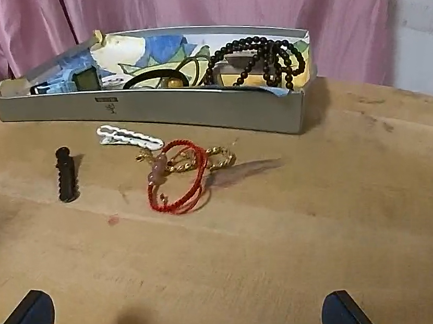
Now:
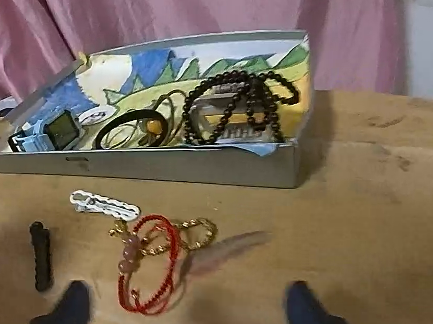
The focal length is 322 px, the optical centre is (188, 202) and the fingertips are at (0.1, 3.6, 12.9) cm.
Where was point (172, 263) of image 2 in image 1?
[199, 175]
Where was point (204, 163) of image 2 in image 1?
[226, 105]
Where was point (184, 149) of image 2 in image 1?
[211, 90]
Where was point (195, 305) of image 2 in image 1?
[220, 207]
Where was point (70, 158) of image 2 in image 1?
[99, 99]
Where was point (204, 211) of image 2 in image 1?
[223, 144]
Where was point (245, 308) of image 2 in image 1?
[263, 210]
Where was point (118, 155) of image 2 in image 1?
[149, 94]
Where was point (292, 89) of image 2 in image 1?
[300, 59]
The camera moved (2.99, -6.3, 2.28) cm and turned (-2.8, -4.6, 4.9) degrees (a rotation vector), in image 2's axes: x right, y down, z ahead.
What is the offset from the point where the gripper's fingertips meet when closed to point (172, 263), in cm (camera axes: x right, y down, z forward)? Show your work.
Same point in image 1: (199, 175)
Lens distortion: small
Without the rotation = (199, 175) rotated by (2.8, 4.6, -4.9) degrees = (222, 157)
Shift in y = 157 − 263 = -106 px
Pixels from centre = 157 − 202 = -45 px
Depth = (focal length × move down − pixels from centre × move ahead) ÷ shift = (322 × (-6.3) − (-45) × 2.28) ÷ (-106) = (-2028.6 − (-102.6)) ÷ (-106) = -1926 ÷ (-106) = 18.2 cm
Right of the camera = (x − centre x) × depth ÷ focal length = (172 − 188) × 18.2 ÷ 322 = -0.9 cm
Down from the camera = (y − centre y) × depth ÷ focal length = (263 − 202) × 18.2 ÷ 322 = 3.4 cm
From the fingertips = (right, down, depth) − fingertips = (-0.9, 3.4, 18.2) − (0.1, 3.6, 12.9) = (-1.0, -0.2, 5.3) cm
Between the fingers? no
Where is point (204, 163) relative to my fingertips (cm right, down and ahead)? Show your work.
Same point in image 1: (226, 105)
Lens distortion: small
Without the rotation = (226, 105) rotated by (2.8, 4.6, -4.9) degrees = (244, 82)
Shift in y = 82 − 163 = -81 px
Pixels from centre = 82 − 202 = -120 px
Depth = (focal length × move down − pixels from centre × move ahead) ÷ shift = (322 × (-6.3) − (-120) × 2.28) ÷ (-81) = (-2028.6 − (-273.6)) ÷ (-81) = -1755 ÷ (-81) = 21.7 cm
Right of the camera = (x − centre x) × depth ÷ focal length = (204 − 188) × 21.7 ÷ 322 = 1.1 cm
Down from the camera = (y − centre y) × depth ÷ focal length = (163 − 202) × 21.7 ÷ 322 = -2.6 cm
From the fingertips = (right, down, depth) − fingertips = (1.1, -2.6, 21.7) − (0.1, 3.6, 12.9) = (1.0, -6.2, 8.8) cm
Between the fingers? no
